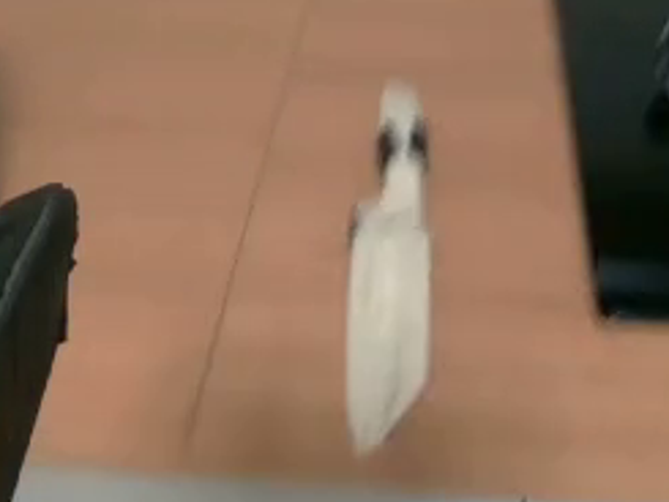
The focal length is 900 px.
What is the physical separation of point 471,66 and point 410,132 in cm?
10.4

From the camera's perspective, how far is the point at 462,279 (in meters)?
0.470

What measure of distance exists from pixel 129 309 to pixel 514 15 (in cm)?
36.8

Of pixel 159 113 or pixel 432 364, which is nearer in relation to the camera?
pixel 432 364

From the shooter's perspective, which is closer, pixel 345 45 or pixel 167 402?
pixel 167 402

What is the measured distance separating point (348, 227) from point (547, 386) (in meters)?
0.145

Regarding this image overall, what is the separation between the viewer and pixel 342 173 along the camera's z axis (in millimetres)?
537

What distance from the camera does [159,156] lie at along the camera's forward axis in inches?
21.83

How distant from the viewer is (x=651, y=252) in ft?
1.559

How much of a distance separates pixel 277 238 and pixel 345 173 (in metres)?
0.067

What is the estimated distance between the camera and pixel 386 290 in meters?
0.452

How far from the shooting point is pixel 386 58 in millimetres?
621

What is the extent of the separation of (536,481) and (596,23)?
1.240 ft

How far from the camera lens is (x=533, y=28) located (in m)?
0.638

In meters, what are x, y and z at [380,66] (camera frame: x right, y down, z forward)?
(0.032, -0.128, 0.613)

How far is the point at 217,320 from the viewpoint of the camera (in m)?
0.459

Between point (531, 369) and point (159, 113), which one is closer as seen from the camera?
point (531, 369)

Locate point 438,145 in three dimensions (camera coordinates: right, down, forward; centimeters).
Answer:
(6.4, -6.6, 54.8)

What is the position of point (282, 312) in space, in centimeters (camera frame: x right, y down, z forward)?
(-2.6, 3.1, 46.0)

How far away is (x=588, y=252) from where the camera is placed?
1.572ft

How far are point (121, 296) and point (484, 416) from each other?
0.650 feet
